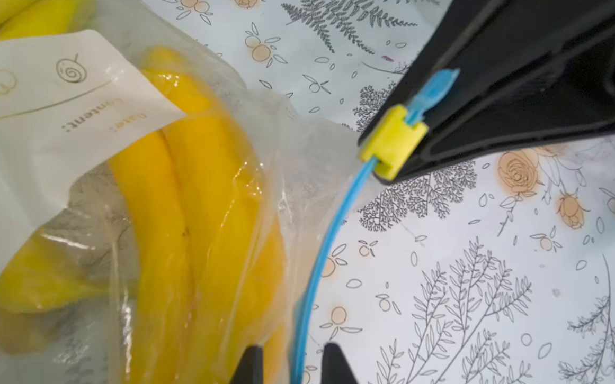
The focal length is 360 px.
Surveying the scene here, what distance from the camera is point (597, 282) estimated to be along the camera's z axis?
9.10 inches

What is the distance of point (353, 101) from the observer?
0.758 feet

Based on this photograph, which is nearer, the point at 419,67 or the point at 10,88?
the point at 419,67

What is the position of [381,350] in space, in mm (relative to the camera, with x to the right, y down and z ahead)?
(38, 77, 198)

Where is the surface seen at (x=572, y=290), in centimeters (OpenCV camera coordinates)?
(15.6, 5.3, 22.7)

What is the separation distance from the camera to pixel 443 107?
0.284 ft

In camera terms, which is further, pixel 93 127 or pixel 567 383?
pixel 567 383

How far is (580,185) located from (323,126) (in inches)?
6.85

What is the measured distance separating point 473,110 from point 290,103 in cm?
14.7

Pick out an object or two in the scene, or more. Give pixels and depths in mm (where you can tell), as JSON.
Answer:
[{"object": "yellow slider", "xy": [393, 143], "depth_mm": 82}, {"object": "blue zip strip", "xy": [323, 249]}]

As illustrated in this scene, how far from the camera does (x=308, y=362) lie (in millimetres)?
190

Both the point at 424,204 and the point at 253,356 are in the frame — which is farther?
the point at 424,204

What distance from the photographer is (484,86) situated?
0.08 meters

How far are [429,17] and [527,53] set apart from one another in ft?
0.69

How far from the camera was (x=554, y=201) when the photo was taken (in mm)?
240

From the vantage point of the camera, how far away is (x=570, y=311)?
22.3 centimetres

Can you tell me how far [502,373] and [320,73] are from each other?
0.19m

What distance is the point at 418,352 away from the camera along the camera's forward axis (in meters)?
0.20
